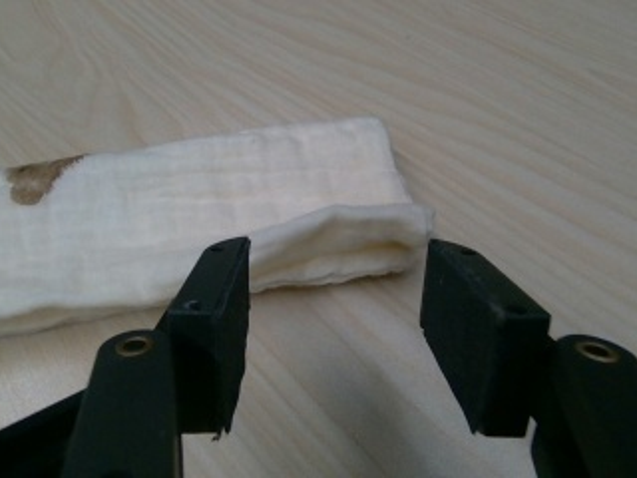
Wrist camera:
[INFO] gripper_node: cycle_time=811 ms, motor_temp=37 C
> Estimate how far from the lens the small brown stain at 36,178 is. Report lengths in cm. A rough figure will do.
15 cm
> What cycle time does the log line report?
The log line reports a cycle time of 811 ms.
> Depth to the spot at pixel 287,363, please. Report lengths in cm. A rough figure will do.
14 cm
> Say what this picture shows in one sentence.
A robot gripper's two black fingers are open near a folded, pale cloth on a light wooden surface.
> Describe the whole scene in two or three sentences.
A folded cream-coloured cloth with a brown patch near one end lies on a light wood-grain surface. Two black gripper fingers reach in from the bottom of the view, on either side of the cloth's near edge.
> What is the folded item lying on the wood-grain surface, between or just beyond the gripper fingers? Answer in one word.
Cloth
